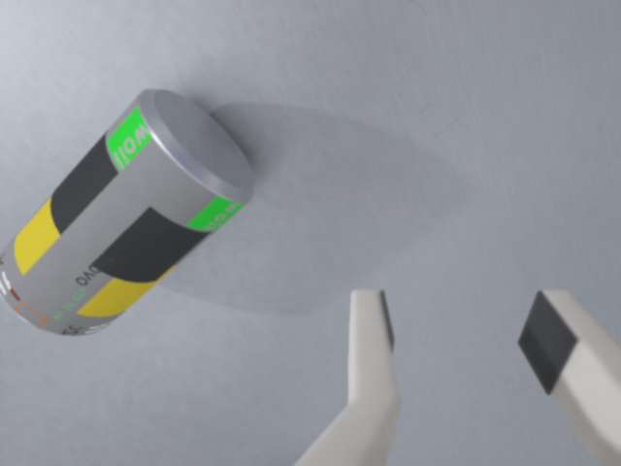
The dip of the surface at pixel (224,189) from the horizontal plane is 55 deg.
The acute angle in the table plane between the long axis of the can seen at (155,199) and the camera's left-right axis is 41 deg.
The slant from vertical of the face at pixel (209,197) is 61 deg.
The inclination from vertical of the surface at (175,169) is 88 deg.
